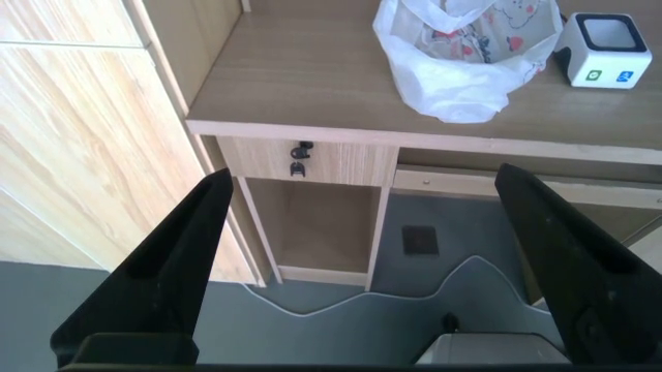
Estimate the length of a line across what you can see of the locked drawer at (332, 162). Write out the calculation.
Physical span ≈ 28.5 cm
Endpoints: (224, 157), (394, 166)
Span in the image = √((394 - 224)² + (166 - 157)²) = 170 px
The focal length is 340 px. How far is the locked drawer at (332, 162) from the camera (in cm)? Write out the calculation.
Depth = focal length × physical span / span in the image = 340 × 28.5 / 170 = 57.0 cm
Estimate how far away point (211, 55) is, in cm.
57.8
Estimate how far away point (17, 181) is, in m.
0.66
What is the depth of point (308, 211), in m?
1.06
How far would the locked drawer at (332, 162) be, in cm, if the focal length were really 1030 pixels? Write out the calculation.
Depth = focal length × physical span / span in the image = 1030 × 28.5 / 170 = 172.7 cm
